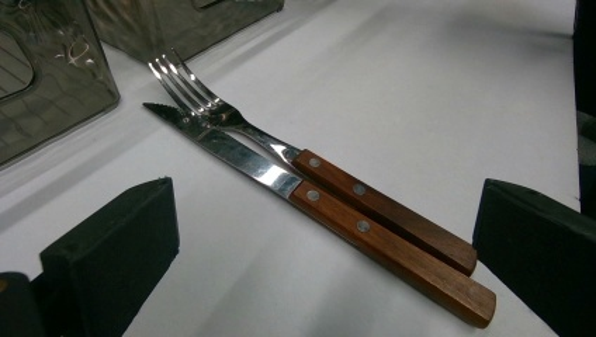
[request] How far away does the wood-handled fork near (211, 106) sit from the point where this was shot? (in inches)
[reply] 7.4 in
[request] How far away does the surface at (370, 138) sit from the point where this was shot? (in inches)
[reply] 7.6 in
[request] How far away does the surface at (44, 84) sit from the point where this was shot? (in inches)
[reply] 5.6 in
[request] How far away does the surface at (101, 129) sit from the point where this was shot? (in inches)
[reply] 6.6 in
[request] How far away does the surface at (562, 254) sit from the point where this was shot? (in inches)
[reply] 2.4 in
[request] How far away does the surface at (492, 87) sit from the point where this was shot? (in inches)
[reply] 10.0 in
